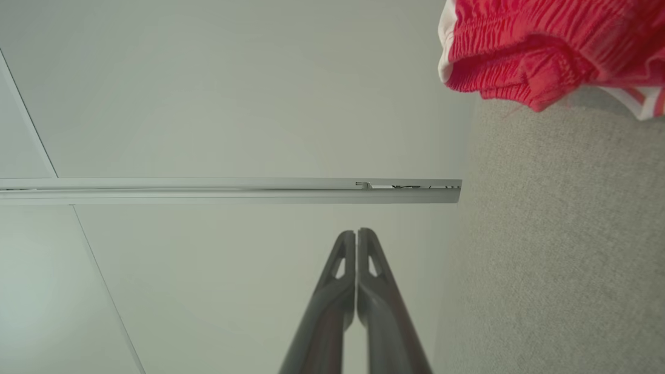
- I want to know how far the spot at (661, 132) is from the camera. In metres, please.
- Its depth is about 0.122 metres.
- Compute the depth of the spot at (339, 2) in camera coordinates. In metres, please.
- 0.608 metres.
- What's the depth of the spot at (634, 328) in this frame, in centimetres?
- Looks like 12.6 centimetres.
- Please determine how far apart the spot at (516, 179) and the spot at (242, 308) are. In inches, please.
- Just about 35.0 inches.
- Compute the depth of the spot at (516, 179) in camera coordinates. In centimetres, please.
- 24.1 centimetres.
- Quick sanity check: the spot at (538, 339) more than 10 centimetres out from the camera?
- yep
